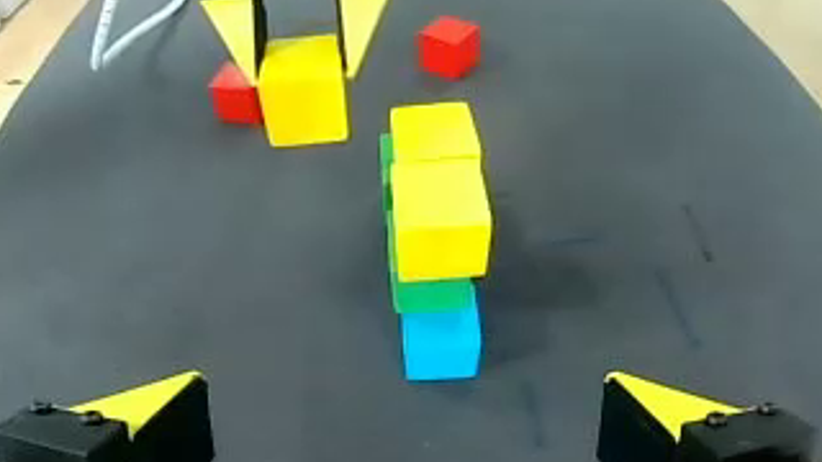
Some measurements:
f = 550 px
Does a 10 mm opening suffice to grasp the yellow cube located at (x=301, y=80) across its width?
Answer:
no
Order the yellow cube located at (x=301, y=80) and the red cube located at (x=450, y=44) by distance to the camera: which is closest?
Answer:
yellow cube
